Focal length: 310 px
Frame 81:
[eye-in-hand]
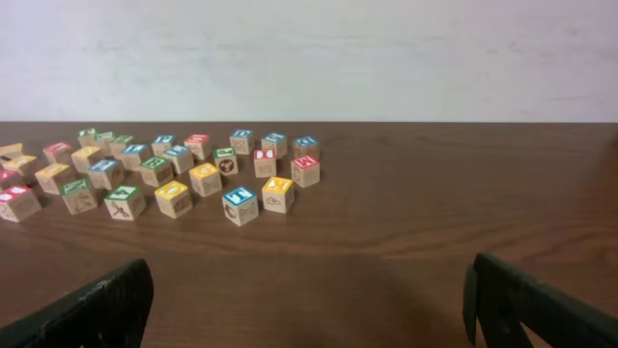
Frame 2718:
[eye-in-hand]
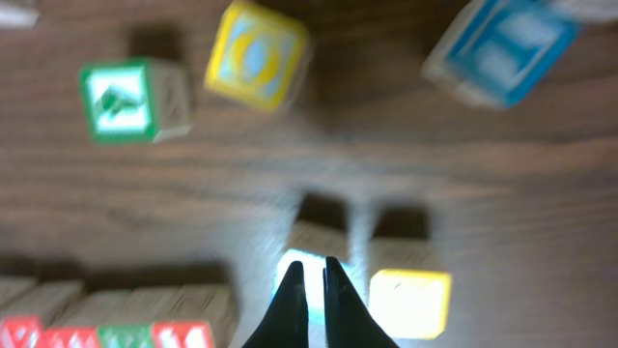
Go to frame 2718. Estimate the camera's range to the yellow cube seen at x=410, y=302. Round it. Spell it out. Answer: thirteen centimetres
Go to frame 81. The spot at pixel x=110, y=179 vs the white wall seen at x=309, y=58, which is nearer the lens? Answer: the spot at pixel x=110, y=179
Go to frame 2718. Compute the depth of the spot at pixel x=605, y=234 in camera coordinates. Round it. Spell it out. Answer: fourteen centimetres
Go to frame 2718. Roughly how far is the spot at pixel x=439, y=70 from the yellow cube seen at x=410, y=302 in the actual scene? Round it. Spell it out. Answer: nine centimetres
